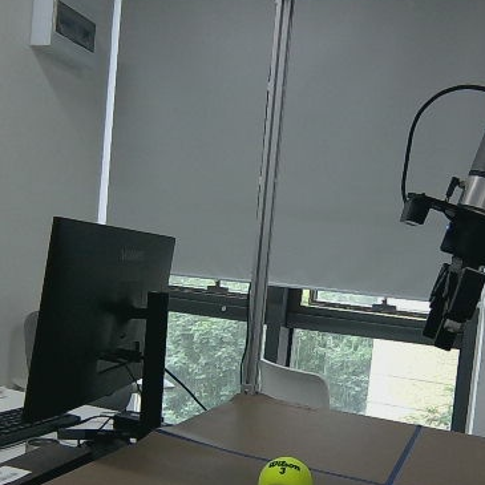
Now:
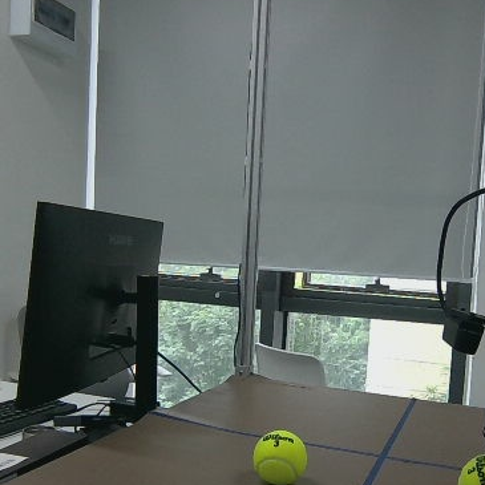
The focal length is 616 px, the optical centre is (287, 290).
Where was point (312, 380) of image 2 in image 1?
[316, 400]
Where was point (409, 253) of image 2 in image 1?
[416, 273]
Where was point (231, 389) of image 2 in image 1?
[236, 409]
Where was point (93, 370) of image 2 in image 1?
[100, 384]
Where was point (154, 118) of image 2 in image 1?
[169, 132]
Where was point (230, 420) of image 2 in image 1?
[235, 441]
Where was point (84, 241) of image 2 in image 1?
[97, 256]
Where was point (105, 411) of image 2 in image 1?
[109, 424]
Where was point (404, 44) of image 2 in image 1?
[420, 68]
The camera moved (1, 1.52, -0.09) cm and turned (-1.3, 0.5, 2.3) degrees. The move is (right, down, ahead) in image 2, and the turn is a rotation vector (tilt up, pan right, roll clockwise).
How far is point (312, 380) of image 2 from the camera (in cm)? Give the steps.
In image 1: (316, 400)
Lens distortion: small
With the camera's turn undone = (316, 400) rotated by (1.3, -0.5, -2.3) degrees = (315, 384)
Parallax in y = 384 - 380 = 4 px, too small to triangulate
Depth by eye: about 211.5 cm
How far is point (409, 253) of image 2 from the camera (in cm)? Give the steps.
In image 1: (416, 273)
Lens distortion: small
With the camera's turn undone = (416, 273) rotated by (1.3, -0.5, -2.3) degrees = (409, 254)
Parallax in y = 254 - 253 = 1 px, too small to triangulate
Depth by eye: about 249.1 cm
